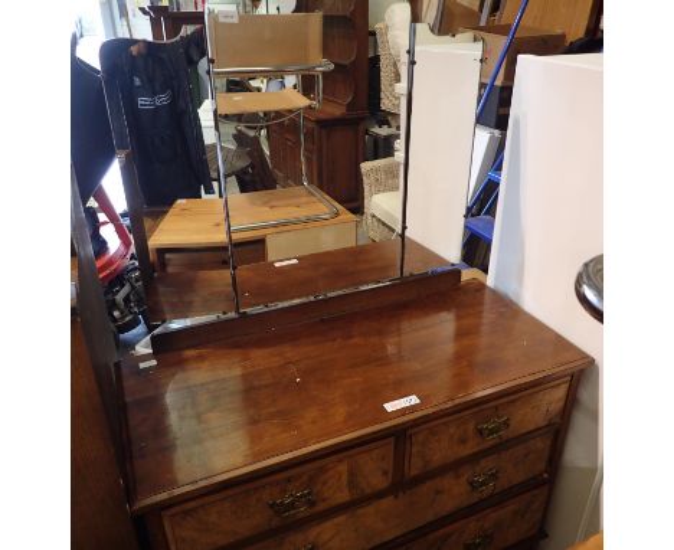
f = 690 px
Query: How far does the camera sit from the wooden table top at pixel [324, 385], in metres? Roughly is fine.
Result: approx. 1.7 m
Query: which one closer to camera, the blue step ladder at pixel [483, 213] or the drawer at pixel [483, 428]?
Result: the drawer
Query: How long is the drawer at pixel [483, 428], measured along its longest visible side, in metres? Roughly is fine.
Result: approx. 0.4 m
